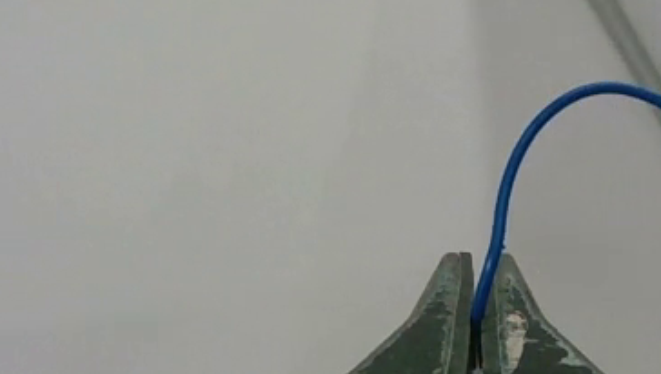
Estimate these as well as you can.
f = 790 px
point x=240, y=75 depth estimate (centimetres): 78.3
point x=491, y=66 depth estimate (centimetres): 91.5
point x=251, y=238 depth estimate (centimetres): 76.7
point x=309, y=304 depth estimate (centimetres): 78.2
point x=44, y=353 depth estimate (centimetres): 68.5
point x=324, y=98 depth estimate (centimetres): 81.7
